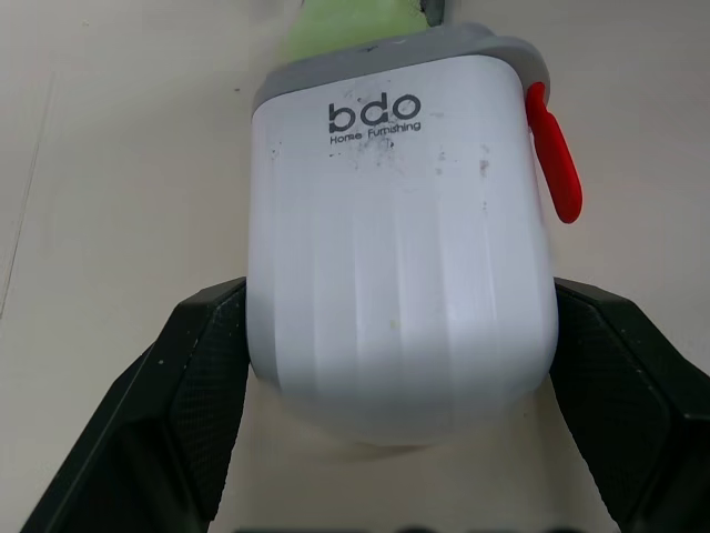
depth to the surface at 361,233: 0.076 metres
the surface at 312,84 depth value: 0.090 metres
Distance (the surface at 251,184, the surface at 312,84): 0.024 metres
